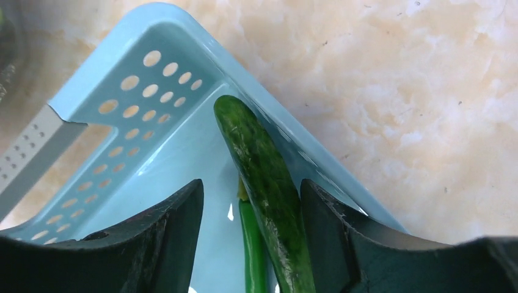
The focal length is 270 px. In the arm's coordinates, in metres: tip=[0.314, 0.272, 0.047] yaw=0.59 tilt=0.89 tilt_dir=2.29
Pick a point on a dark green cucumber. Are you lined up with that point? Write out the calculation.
Dark green cucumber: at (256, 155)
Spot straight below the gripper: (252, 184)
Offset right in the image ≈ 0.003 m
Offset up in the image ≈ 0.017 m
Image right, in the arm's axes = (cos(yaw), sin(yaw)) = (cos(0.59), sin(0.59)) = (0.831, 0.556)
Image up, in the arm's axes = (-sin(yaw), cos(yaw)) = (-0.556, 0.831)
Move = offset right * image right + offset up * image up = 0.003 * (0.831, 0.556) + 0.017 * (-0.556, 0.831) = (-0.007, 0.016) m
Goal = tip + move = (0.314, 0.272) + (-0.007, 0.016) = (0.307, 0.288) m
Distance to move = sqrt((-0.007)^2 + 0.016^2) = 0.017 m
Lined up (within 0.02 m)? 0.017 < 0.02, so yes
